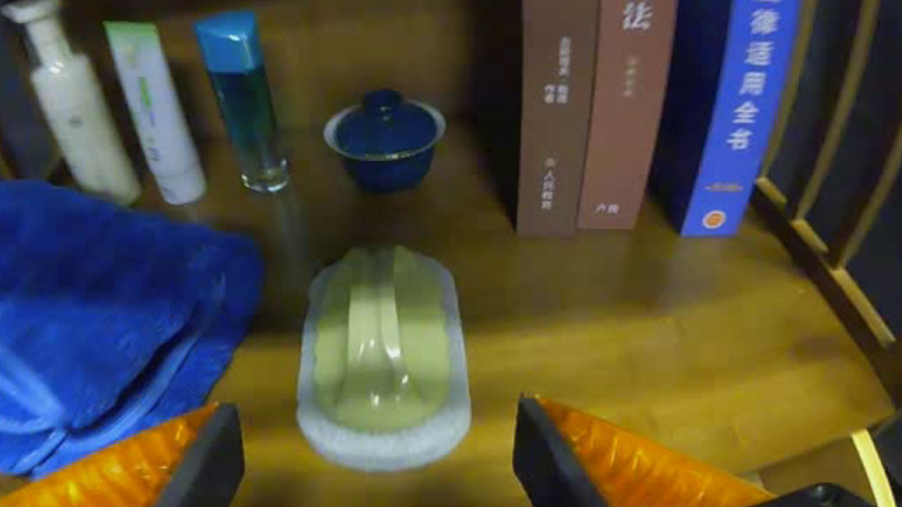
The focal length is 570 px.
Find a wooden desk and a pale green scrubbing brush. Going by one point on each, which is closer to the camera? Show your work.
Wooden desk: at (680, 354), depth: about 23.7 cm
Pale green scrubbing brush: at (383, 354), depth: about 20.4 cm
Depths: 20.4 < 23.7
Closer: pale green scrubbing brush
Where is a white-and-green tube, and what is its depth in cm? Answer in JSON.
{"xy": [156, 109], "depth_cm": 34.5}
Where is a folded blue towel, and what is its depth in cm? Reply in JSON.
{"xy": [60, 319], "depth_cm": 21.7}
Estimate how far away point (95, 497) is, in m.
0.086
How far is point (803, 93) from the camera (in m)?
0.260
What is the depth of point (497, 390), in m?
0.239
